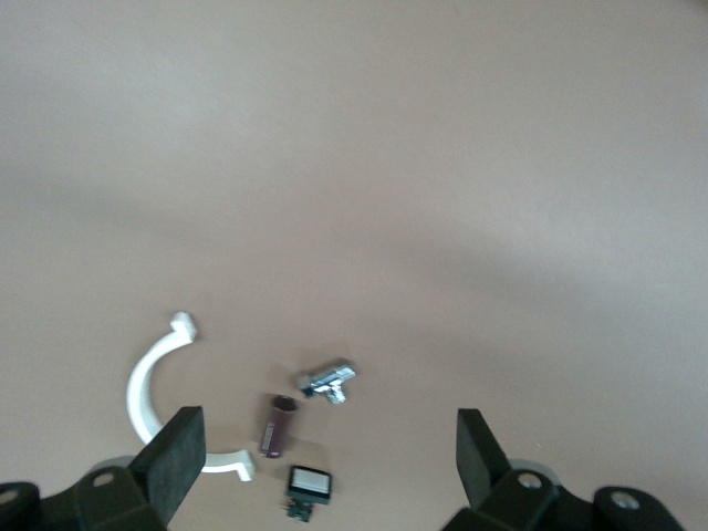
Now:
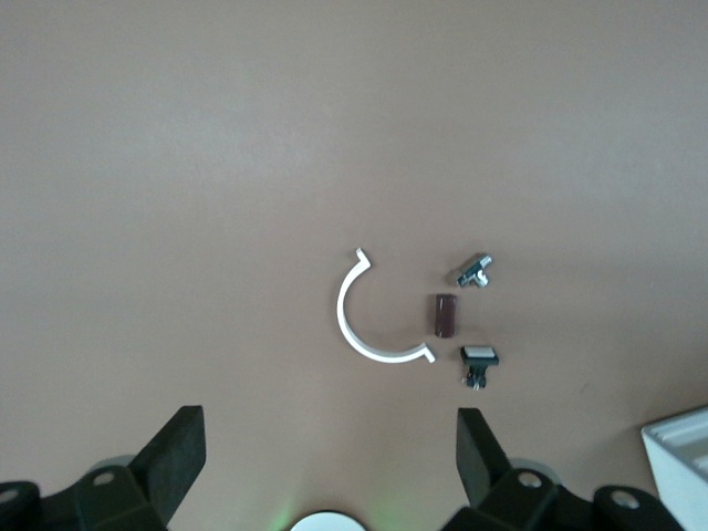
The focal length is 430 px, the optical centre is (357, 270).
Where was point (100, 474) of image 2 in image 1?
on the gripper
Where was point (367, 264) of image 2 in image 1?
[190, 337]
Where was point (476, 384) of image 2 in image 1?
[297, 517]
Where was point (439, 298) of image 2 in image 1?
[275, 404]
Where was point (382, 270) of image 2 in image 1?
[211, 347]
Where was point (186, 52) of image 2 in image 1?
out of view
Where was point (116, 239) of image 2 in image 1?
out of view
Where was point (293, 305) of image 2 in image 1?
[77, 362]
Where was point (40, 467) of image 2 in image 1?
out of view
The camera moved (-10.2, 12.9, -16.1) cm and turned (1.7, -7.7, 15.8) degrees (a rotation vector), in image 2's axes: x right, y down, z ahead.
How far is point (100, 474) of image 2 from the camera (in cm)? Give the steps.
Match in image 1: it moves with the camera, so can't triangulate
Depth by eye ≈ 11.9 cm
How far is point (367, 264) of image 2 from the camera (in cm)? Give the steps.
Match in image 1: (190, 337)
Lens distortion: small
With the camera's turn undone = (190, 337) rotated by (-1.7, 7.7, -15.8) degrees = (277, 381)
Parallax in y = 381 - 264 = 117 px
Pixels from centre = 381 - 270 = 111 px
Depth = (focal length * move down - pixels from centre * move ahead) / parallax = (430 * 12.9 - 111 * (-16.1)) / 117 = (5547 - (-1787.1)) / 117 = 7334.1 / 117 = 62.7 cm
